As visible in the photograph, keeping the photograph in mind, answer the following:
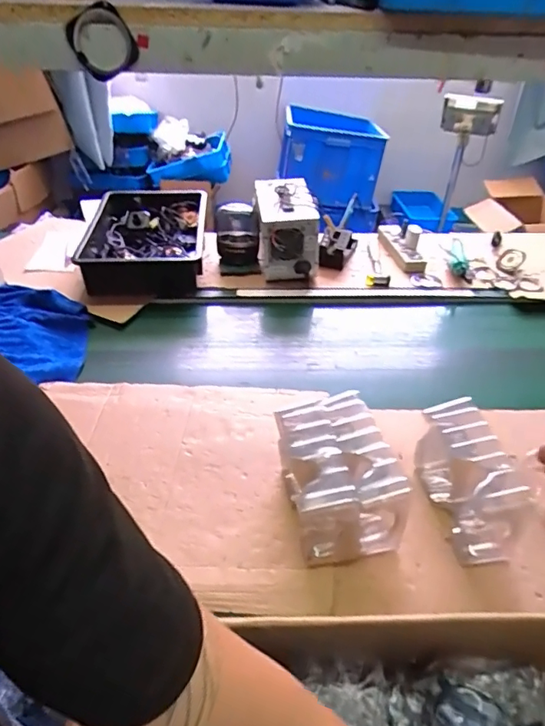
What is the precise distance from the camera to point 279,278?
1116 millimetres

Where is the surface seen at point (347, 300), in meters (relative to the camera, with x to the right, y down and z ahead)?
(0.160, -0.134, 1.103)

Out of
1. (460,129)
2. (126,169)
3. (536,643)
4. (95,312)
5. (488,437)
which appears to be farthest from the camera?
(126,169)

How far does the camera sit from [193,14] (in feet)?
1.512

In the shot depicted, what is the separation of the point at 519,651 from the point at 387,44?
59.6 cm

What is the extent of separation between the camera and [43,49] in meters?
0.456

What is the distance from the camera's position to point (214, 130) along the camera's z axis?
1.821m

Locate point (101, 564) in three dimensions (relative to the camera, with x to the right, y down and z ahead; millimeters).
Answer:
(-73, 86, 219)

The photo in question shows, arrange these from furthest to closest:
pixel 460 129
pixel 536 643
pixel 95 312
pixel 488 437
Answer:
pixel 460 129 > pixel 95 312 > pixel 488 437 > pixel 536 643

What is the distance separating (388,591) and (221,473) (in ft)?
0.906

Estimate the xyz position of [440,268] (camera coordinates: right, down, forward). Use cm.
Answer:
(37.7, -21.3, 115.7)

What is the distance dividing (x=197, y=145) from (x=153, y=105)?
9.31 inches

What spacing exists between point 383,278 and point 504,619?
29.94 inches

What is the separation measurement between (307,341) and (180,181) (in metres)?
1.256

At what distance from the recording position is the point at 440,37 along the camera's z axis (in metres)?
0.440

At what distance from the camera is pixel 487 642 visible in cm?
50.6

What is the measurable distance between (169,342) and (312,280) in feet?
1.085

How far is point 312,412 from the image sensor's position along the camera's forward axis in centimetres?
68.3

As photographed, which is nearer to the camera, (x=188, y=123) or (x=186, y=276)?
(x=186, y=276)

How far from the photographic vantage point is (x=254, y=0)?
0.447m

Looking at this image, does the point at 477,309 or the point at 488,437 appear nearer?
the point at 488,437

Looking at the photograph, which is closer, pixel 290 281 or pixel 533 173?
pixel 290 281

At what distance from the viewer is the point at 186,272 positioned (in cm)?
106.7
